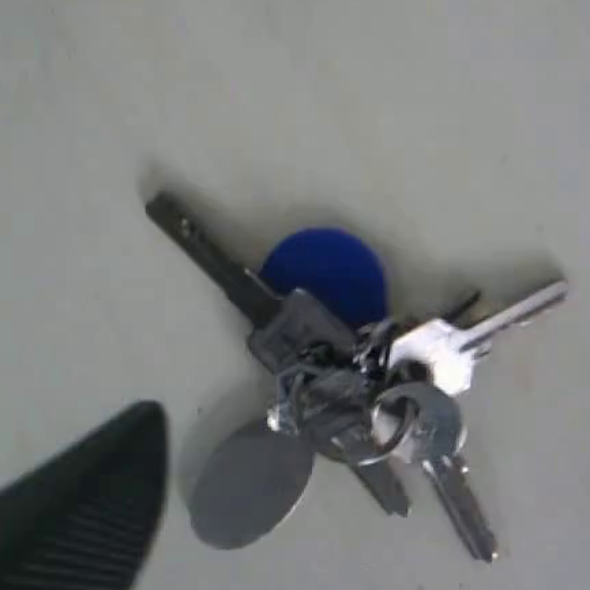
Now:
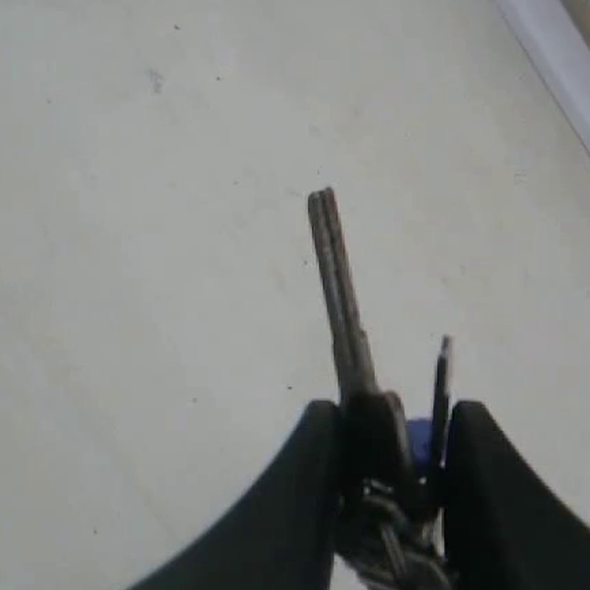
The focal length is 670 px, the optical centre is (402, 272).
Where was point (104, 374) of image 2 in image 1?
[396, 125]
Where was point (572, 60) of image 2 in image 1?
out of view
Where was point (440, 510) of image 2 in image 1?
on the gripper
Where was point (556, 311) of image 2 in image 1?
out of view
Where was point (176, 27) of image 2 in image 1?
out of view
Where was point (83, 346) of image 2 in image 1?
[372, 86]
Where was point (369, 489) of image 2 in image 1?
moved
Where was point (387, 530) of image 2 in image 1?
moved
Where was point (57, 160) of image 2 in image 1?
out of view
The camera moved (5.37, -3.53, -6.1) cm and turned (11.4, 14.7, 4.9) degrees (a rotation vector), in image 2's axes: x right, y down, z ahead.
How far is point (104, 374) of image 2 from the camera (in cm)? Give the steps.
Same point in image 1: (396, 125)
Lens distortion: small
Without the rotation = (396, 125) rotated by (-11.4, -14.7, -4.9) degrees = (214, 267)
Shift in x = 214 - 104 = 110 px
Pixels from centre = 214 - 402 = -188 px
Depth = (focal length * move right - pixels from centre * move ahead) / shift = (670 * 5.37 - (-188) * (-6.1)) / 110 = (3597.9 - 1146.8) / 110 = 2451.1 / 110 = 22.3 cm
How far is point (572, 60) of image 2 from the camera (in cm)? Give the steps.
Same point in image 1: out of view, so can't triangulate
Depth ~ 28.8 cm
